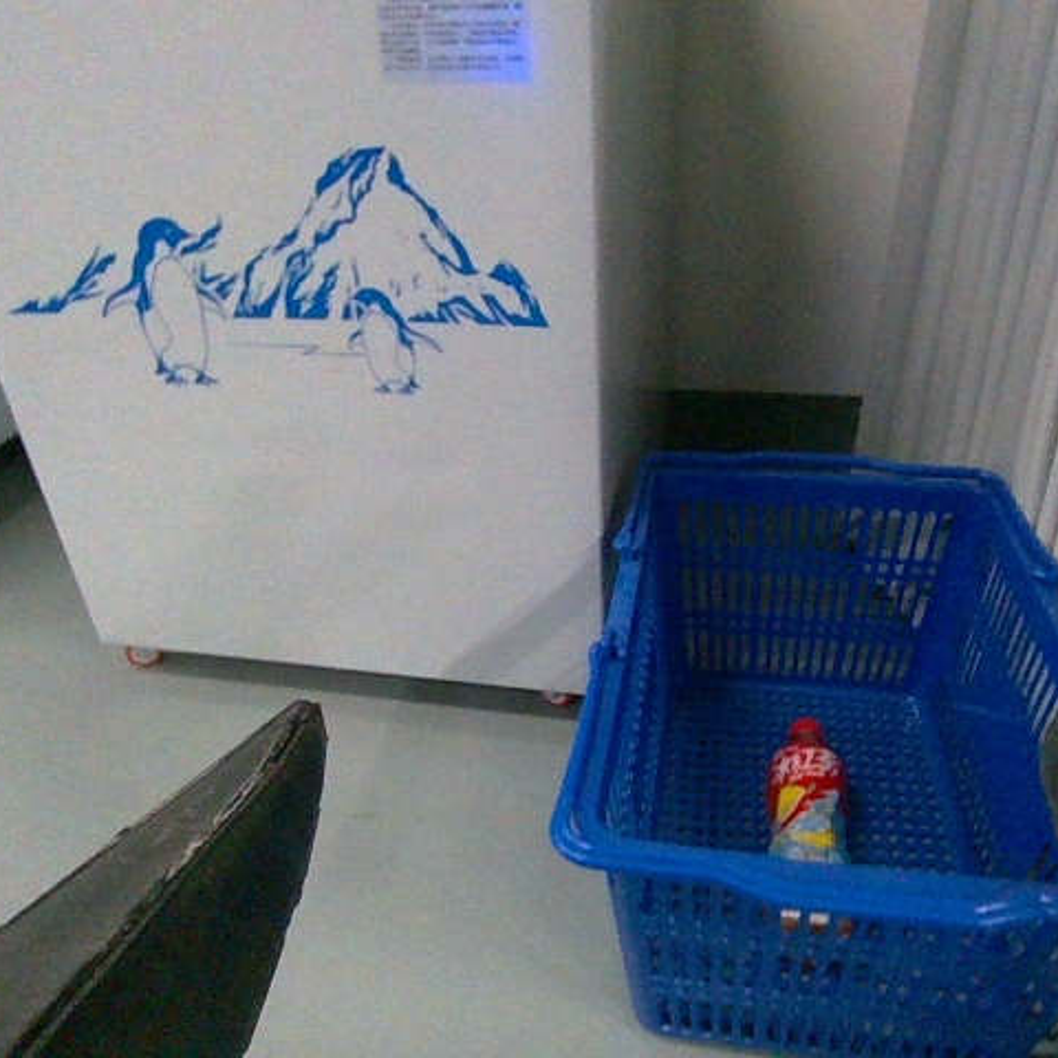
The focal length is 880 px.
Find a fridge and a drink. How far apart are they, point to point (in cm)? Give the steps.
Fridge: pixel (296, 331), depth: about 64.2 cm
Drink: pixel (805, 801), depth: about 68.1 cm
Gap across the image: about 52.2 cm
Depth gap = 68.1 - 64.2 = 3.9 cm
Total distance = sqrt(gap across the image^2 + depth gap^2) = sqrt(52.2^2 + 3.9^2) = 52.3 cm
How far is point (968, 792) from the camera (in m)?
0.711
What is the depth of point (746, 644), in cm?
84.1
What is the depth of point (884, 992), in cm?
51.5
